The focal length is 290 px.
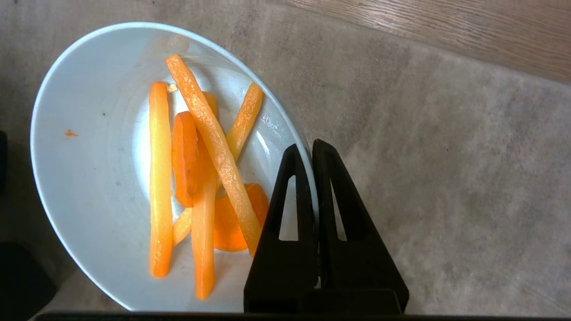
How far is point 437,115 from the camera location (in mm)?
671

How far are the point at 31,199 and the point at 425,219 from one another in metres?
1.19

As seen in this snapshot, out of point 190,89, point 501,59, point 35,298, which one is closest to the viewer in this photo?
point 190,89

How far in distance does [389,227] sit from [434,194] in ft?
0.44

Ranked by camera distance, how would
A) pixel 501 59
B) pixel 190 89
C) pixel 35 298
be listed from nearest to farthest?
pixel 190 89
pixel 501 59
pixel 35 298

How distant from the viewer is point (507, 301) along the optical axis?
69.1cm

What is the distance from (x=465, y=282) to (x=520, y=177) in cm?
28.6

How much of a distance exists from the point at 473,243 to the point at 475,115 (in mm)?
309

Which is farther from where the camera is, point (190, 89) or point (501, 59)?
point (501, 59)

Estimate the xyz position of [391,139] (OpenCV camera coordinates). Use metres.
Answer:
(0.256, -0.055, 0.695)

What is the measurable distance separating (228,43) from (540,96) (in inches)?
28.99

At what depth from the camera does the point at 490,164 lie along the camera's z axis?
66.5 centimetres

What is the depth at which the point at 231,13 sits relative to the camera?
722mm

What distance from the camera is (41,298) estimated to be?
88.7 centimetres

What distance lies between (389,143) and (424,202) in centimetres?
17.1

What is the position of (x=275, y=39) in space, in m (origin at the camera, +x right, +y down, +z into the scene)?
(-0.026, -0.304, 0.710)

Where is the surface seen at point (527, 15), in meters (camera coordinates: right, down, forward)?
(0.525, -0.319, 0.618)

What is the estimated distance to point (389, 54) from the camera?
0.67 meters

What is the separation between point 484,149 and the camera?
0.66 metres

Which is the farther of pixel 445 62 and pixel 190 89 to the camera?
pixel 445 62

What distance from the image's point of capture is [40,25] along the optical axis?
827 mm

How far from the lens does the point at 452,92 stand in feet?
2.16
